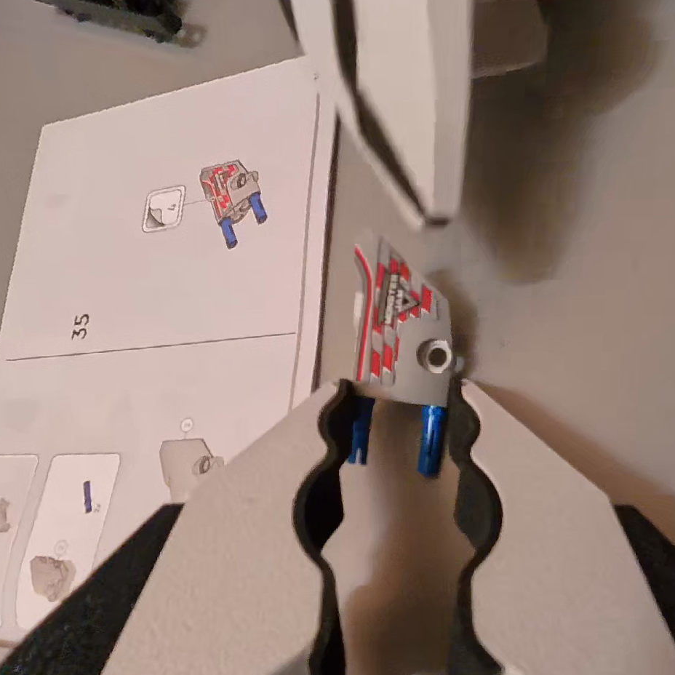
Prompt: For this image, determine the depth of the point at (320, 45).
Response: I'd say 14 centimeters.

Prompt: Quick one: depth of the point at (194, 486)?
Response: 17 centimeters, roughly.

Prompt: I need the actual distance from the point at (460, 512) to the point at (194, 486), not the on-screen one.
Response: About 9 centimeters apart.

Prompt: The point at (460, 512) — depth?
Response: I'd estimate 10 centimeters.

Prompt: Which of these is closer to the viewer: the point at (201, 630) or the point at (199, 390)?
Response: That would be the point at (201, 630).

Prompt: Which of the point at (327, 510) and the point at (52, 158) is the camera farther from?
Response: The point at (52, 158) is farther.

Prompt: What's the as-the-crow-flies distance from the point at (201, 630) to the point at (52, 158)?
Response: I get 23 centimeters.

